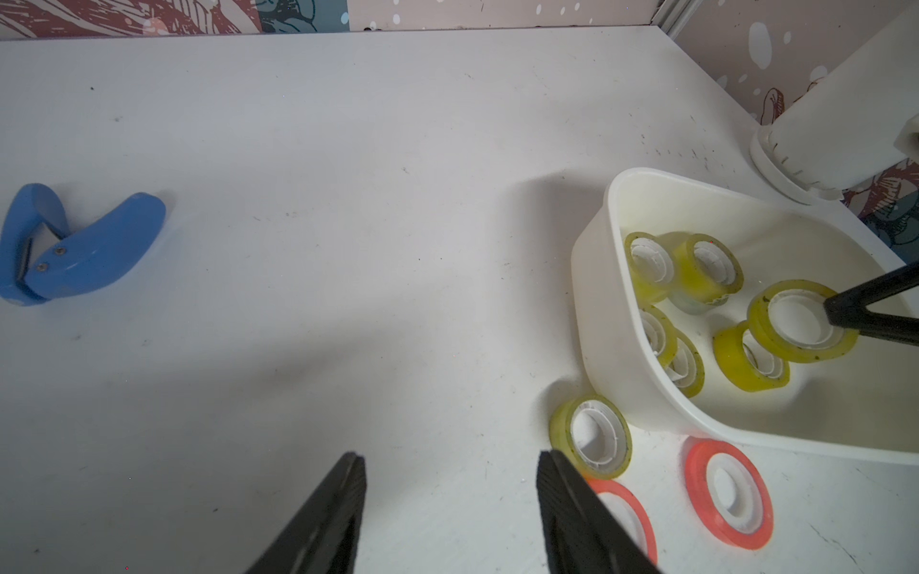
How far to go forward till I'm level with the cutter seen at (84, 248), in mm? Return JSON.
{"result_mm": 82}
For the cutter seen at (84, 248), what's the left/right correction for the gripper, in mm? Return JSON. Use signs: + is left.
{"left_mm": 176}
